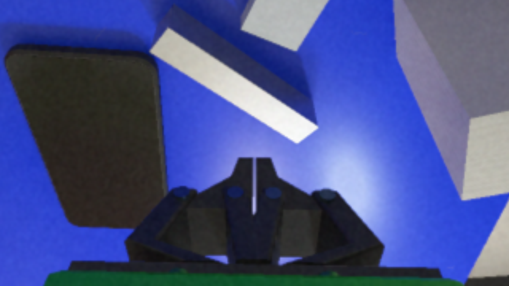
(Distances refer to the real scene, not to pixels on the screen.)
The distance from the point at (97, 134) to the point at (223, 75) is 87 mm.
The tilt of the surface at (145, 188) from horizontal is 0 deg.
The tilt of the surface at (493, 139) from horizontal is 0 deg.
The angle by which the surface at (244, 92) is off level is 0 deg.
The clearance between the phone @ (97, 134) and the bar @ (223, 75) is 14 mm.
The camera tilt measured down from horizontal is 44 deg.
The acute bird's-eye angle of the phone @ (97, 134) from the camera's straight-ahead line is 7 deg.
